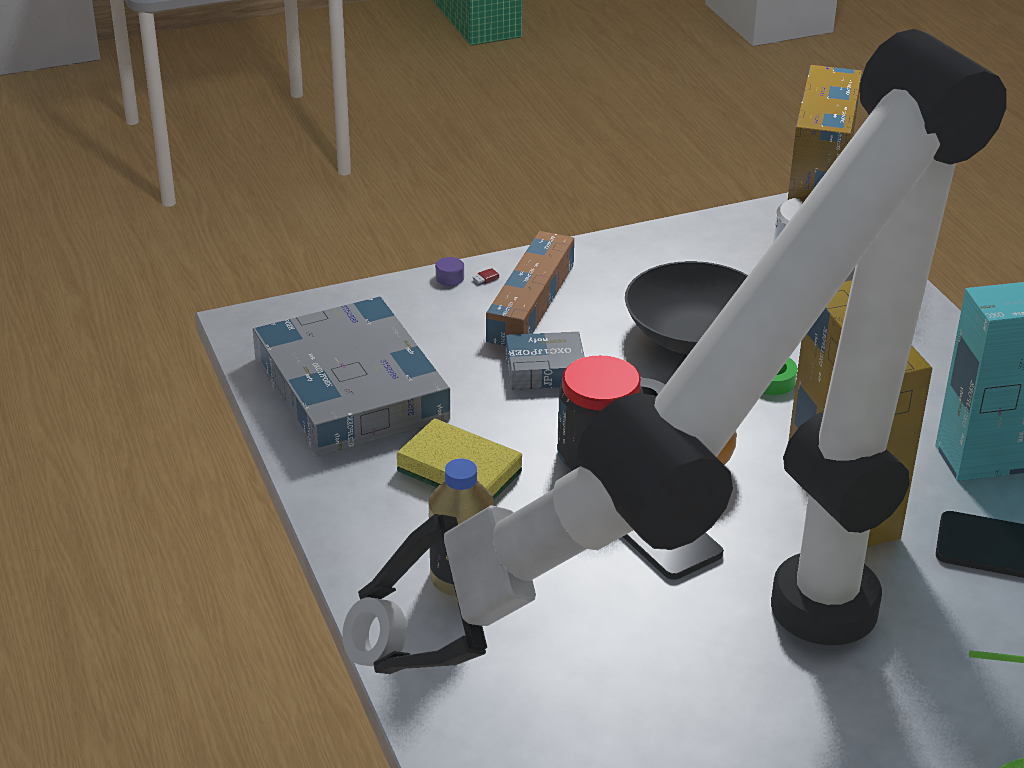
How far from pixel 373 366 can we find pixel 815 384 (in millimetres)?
478

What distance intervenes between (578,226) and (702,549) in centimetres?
195.9

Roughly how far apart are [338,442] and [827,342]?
51.8 cm

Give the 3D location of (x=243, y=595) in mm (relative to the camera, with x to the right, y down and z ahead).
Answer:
(-415, 327, 2749)

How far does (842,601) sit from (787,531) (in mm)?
149

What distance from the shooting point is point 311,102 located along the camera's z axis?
160.09 inches

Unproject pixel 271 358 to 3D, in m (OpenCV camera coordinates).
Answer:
(-0.262, -0.028, 1.936)

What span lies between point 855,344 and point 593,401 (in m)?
0.365

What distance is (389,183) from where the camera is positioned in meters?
3.773

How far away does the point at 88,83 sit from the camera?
13.557ft

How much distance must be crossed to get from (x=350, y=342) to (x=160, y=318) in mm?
1481

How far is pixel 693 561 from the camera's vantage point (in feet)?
5.668

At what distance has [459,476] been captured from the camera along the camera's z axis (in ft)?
5.360

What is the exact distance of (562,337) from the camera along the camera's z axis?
200.0cm

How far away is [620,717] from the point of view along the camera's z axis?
1.574m

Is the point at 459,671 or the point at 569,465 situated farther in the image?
the point at 569,465

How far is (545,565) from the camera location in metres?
1.290

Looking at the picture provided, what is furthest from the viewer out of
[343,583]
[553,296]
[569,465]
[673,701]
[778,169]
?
[778,169]

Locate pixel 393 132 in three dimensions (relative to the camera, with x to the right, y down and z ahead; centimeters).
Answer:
(-26.4, -55.9, 395.5)

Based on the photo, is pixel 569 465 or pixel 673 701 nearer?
pixel 673 701

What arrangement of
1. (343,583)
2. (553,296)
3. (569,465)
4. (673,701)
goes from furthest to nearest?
(553,296), (569,465), (343,583), (673,701)

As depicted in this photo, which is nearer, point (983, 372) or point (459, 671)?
point (459, 671)

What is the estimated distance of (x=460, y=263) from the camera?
2.134 m
